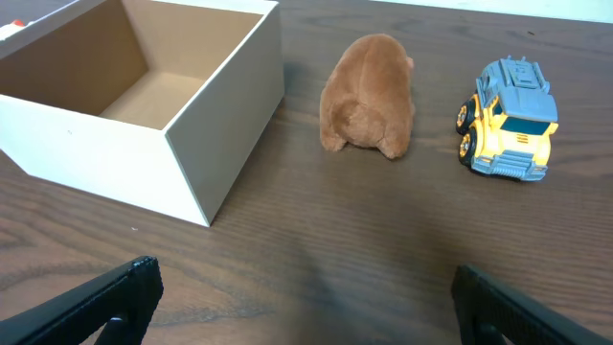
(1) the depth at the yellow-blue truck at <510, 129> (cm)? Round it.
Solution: About 25 cm.
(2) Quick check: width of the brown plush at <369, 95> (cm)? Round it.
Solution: About 8 cm.
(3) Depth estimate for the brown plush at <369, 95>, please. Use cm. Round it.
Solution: About 25 cm.
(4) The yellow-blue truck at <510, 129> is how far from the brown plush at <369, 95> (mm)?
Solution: About 115 mm.
